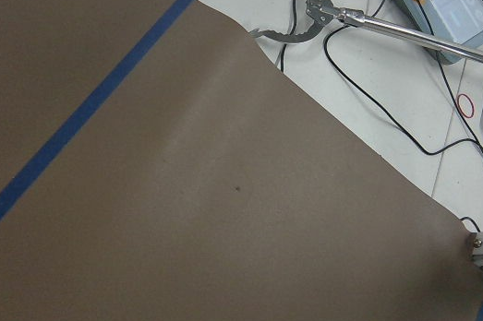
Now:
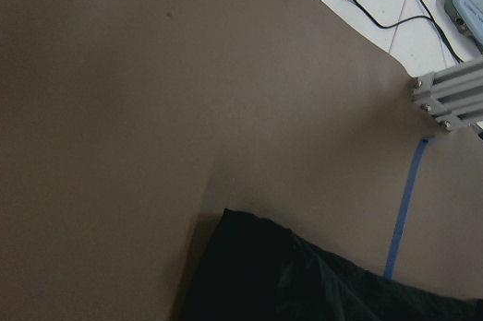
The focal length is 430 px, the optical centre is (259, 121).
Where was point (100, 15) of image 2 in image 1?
[170, 199]
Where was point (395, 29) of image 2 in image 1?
[441, 154]
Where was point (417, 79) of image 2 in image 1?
[477, 237]
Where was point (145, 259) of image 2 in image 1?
out of view
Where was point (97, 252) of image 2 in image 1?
out of view
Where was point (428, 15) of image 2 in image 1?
[472, 137]
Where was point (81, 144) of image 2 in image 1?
out of view
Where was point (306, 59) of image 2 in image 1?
[366, 224]
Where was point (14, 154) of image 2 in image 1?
out of view
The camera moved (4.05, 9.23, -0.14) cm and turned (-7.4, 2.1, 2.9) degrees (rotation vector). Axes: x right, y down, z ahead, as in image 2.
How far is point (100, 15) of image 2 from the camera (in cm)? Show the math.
Same point in image 1: (170, 199)
Lens distortion: small
Without the rotation = (170, 199) rotated by (7.4, -2.1, -2.9) degrees = (158, 148)
Disparity in y = 148 − 15 = 133 px
Pixels from centre = 148 − 121 = 27 px
Depth = (focal length × move down − pixels from centre × move ahead) / disparity = (430 × 9.23 − 27 × (-0.14)) / 133 = (3968.9 − (-3.78)) / 133 = 3972.68 / 133 = 29.9 cm
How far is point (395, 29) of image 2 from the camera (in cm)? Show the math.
Same point in image 1: (441, 154)
Lens distortion: small
Without the rotation = (441, 154) rotated by (7.4, -2.1, -2.9) degrees = (423, 90)
Disparity in y = 90 − 29 = 61 px
Pixels from centre = 90 − 121 = -31 px
Depth = (focal length × move down − pixels from centre × move ahead) / disparity = (430 × 9.23 − (-31) × (-0.14)) / 61 = (3968.9 − 4.34) / 61 = 3964.56 / 61 = 65.0 cm
